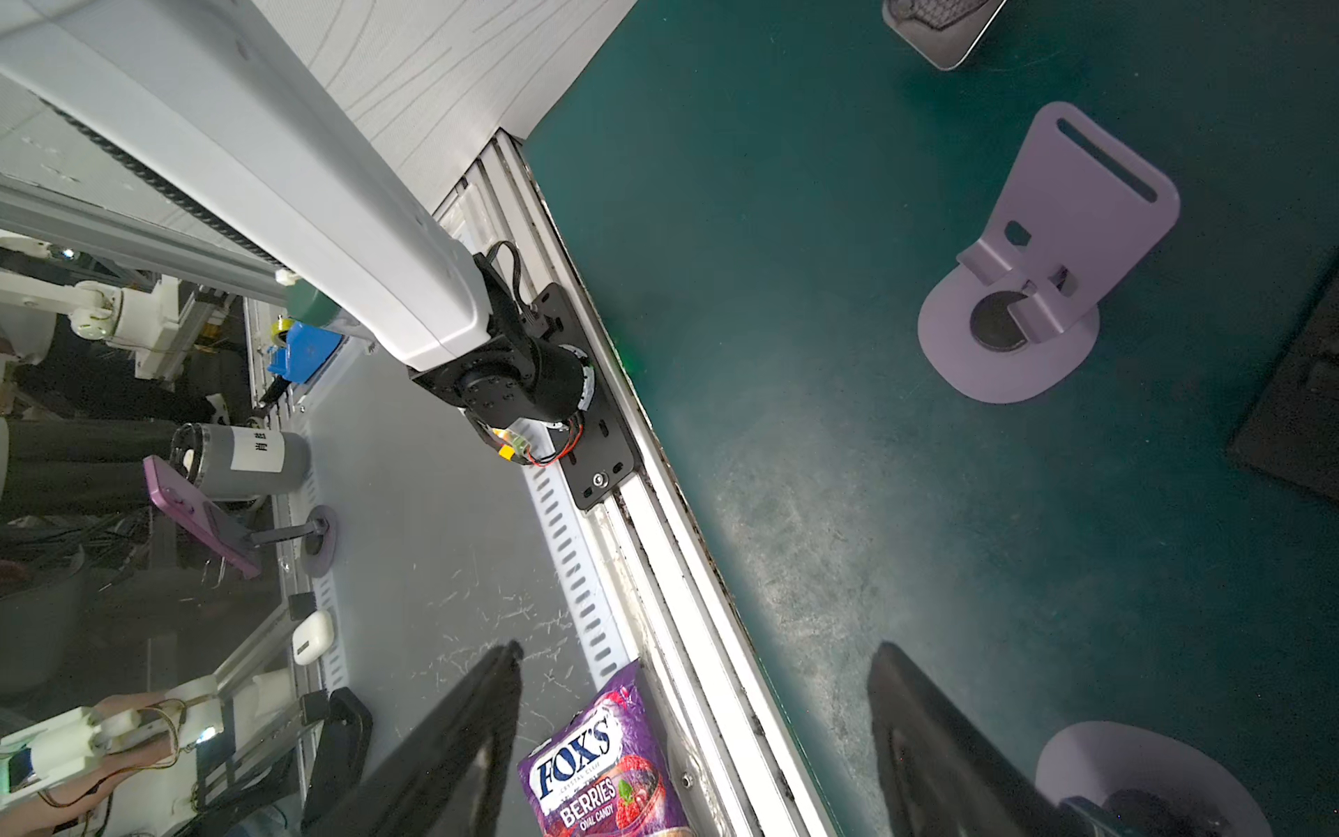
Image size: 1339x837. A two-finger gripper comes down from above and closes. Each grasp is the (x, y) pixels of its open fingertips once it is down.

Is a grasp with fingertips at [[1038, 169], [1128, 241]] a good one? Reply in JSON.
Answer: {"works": false, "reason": "too_narrow"}

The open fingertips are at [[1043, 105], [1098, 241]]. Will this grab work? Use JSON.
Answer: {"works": false, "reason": "finger_hits_object"}

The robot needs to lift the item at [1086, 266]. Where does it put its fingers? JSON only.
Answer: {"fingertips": [[997, 137], [1181, 285]]}

